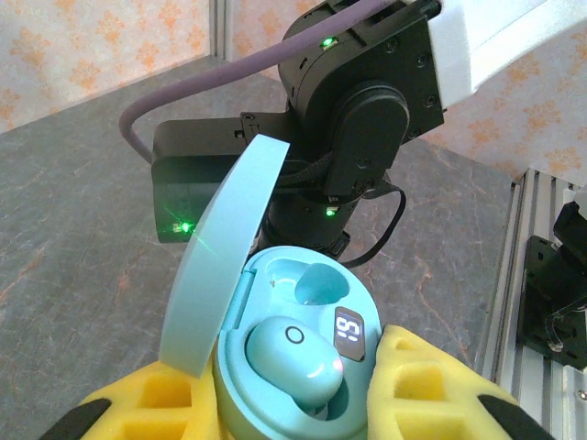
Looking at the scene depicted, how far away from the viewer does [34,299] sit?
1.171 feet

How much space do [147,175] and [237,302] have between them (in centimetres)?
47.4

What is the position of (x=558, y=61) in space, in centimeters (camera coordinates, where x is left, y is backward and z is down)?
(-43.2, -57.5, -25.6)

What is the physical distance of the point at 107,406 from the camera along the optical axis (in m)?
0.062

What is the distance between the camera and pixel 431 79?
158 millimetres

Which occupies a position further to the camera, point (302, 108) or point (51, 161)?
point (51, 161)

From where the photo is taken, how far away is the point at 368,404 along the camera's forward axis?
0.062m

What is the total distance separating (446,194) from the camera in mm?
582

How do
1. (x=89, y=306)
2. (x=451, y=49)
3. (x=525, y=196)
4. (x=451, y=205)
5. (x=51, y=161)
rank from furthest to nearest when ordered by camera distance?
(x=525, y=196)
(x=451, y=205)
(x=51, y=161)
(x=89, y=306)
(x=451, y=49)

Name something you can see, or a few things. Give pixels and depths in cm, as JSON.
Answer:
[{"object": "empty socket", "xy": [312, 283], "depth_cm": 11.0}, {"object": "lid", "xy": [220, 266], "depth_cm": 6.3}, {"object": "light-blue charging case", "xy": [274, 303], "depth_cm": 8.8}]

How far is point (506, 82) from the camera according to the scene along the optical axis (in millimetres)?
624

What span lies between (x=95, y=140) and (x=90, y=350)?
0.350 metres

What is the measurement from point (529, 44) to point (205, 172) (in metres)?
0.166

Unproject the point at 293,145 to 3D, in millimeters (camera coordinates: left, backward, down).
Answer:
(-2, -192, -40)

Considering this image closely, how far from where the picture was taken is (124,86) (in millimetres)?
685

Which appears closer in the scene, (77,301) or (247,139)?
(247,139)

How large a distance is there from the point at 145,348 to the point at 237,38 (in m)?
0.751

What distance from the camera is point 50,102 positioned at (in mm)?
590
